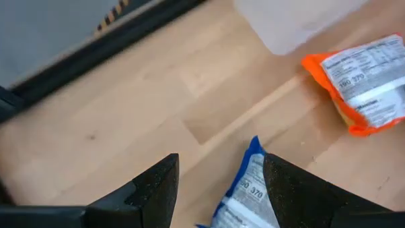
Input: Hand frame: the orange-edged packet located at 363,81's up/down offset from the tool axis?
Output: up by 1.7 cm
Input: Hand frame: the blue-and-white packet located at 249,202's up/down offset from the tool axis?
Options: down by 10.1 cm | up by 10.1 cm
Output: down by 10.1 cm
Input: Which way should the end effector shift to line up with the blue-and-white packet located at 249,202, left or right?
Options: right | left
Output: right
Input: Is the orange-edged packet located at 363,81 sitting left or right of the fingertips?
Options: left | right
Output: right
Input: How far forward must the end effector still travel before its fingertips draw level with the orange-edged packet located at 363,81?
Options: 14.8 cm | 22.9 cm
Output: 14.8 cm
